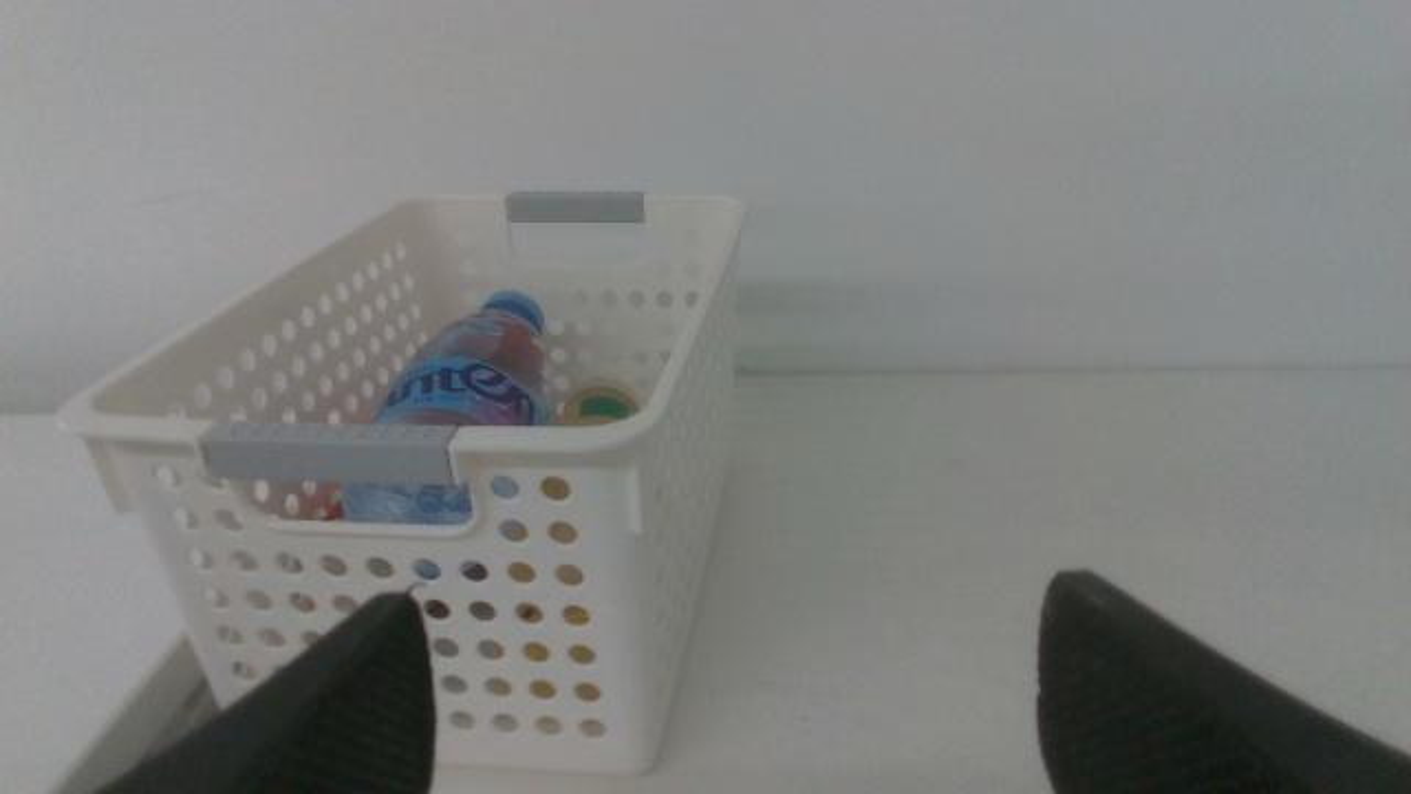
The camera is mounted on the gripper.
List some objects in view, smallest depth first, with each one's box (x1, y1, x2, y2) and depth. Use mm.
- white plastic basket: [60, 194, 743, 774], 299 mm
- plastic bottle: [344, 291, 549, 525], 387 mm

